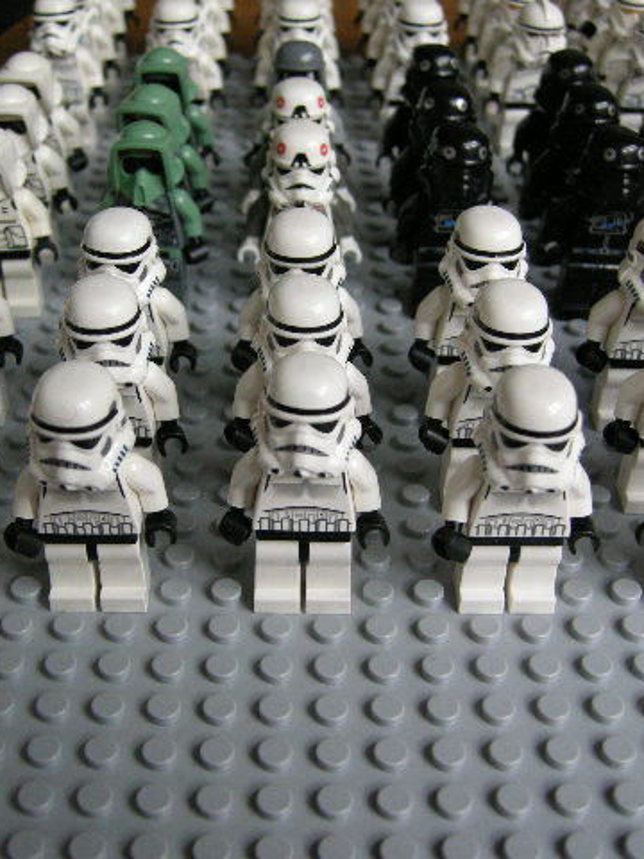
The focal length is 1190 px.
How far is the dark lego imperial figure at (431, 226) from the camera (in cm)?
24.7
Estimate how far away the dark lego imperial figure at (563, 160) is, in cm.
27.0
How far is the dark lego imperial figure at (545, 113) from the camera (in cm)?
28.9
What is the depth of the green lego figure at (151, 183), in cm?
24.9
